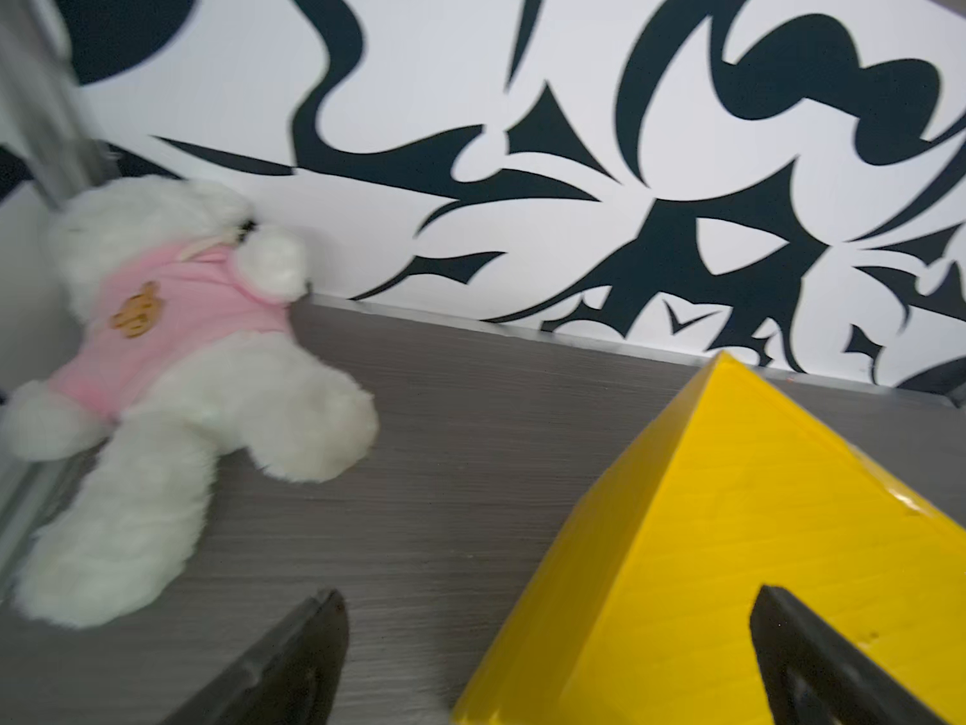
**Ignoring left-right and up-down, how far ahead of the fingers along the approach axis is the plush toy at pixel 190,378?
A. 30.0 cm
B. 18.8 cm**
B

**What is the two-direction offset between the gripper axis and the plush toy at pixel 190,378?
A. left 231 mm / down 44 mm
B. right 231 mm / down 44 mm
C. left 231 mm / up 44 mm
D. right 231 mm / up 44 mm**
A

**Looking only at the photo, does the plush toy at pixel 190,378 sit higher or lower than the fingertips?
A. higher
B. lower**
A

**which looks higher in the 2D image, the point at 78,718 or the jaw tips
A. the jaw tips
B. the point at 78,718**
A

